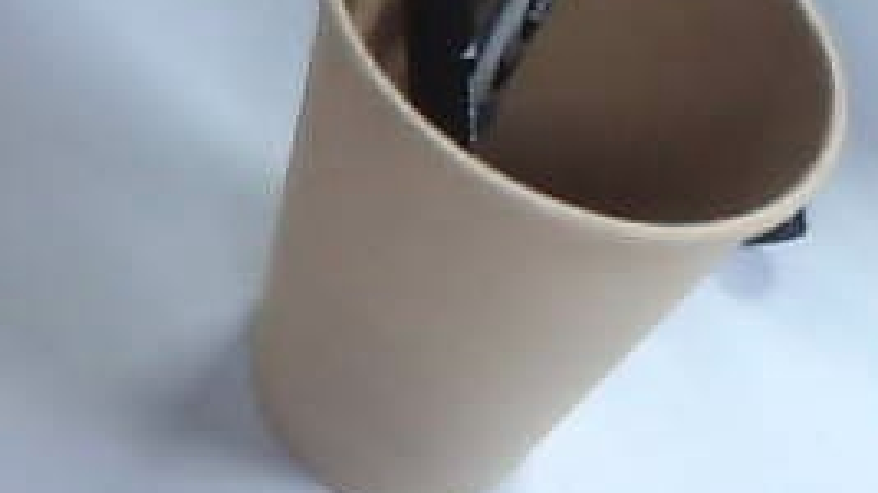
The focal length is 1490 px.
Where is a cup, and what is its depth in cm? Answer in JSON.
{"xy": [448, 300], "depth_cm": 19.6}
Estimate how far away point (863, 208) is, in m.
0.344
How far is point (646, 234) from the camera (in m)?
0.179
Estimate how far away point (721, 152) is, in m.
0.229
